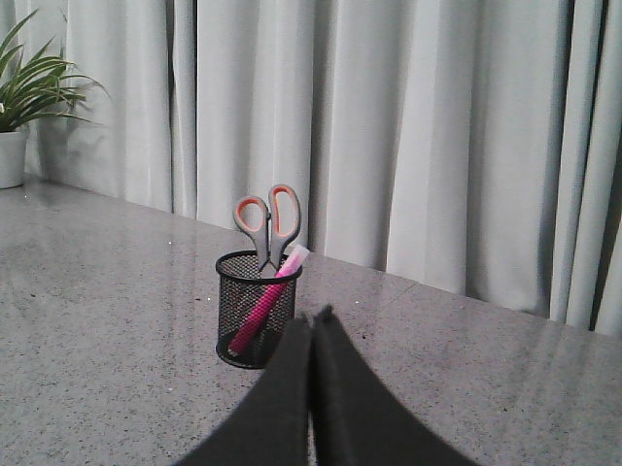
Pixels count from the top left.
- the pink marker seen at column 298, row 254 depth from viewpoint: 0.50 meters
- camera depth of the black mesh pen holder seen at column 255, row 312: 0.47 meters
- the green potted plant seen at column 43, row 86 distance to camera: 1.09 meters
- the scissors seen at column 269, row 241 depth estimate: 0.75 meters
